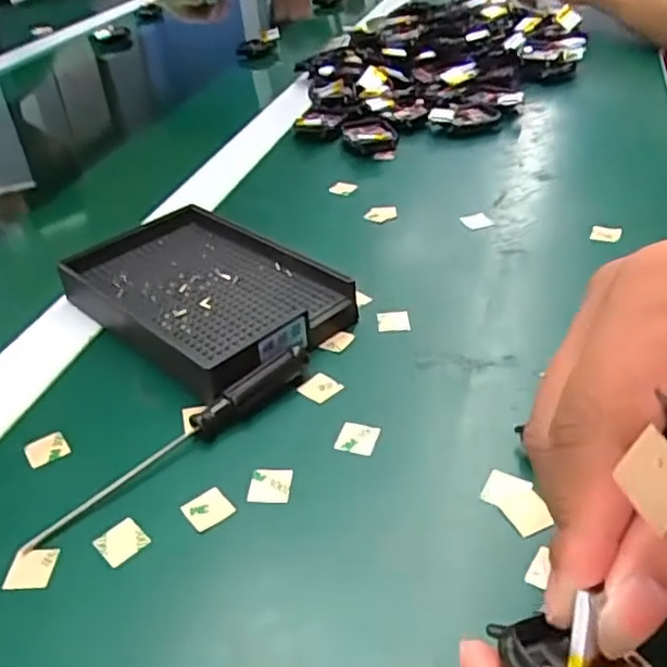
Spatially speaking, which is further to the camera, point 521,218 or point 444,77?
point 444,77

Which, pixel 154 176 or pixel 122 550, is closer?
pixel 122 550

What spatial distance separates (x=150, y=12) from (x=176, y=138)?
223 millimetres

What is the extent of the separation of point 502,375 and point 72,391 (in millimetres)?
193

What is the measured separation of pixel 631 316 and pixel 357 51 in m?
0.549

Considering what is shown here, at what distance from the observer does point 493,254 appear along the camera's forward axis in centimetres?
38.2

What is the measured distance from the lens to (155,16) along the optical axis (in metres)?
1.033

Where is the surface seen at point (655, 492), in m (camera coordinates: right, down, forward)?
(0.060, 0.030, 0.127)

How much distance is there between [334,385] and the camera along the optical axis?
0.302 meters

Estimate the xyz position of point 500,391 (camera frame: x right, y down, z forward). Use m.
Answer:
(0.072, 0.025, 0.295)

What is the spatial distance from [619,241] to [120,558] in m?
0.306

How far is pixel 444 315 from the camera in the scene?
0.336 m

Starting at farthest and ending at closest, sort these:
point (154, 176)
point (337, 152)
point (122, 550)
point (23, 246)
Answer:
1. point (23, 246)
2. point (154, 176)
3. point (337, 152)
4. point (122, 550)

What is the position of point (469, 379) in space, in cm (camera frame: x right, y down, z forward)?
(6.0, 2.0, 30.1)

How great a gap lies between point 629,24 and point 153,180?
691mm

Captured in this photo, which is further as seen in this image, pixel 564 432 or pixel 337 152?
pixel 337 152

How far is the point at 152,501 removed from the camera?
0.837 feet

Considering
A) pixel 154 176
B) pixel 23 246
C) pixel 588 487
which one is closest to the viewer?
pixel 588 487

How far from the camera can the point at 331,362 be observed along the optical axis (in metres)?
0.314

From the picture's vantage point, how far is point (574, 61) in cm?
61.3

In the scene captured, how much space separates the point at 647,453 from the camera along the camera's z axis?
129 millimetres

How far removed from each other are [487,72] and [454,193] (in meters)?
0.226

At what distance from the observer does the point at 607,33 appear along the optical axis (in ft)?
2.226
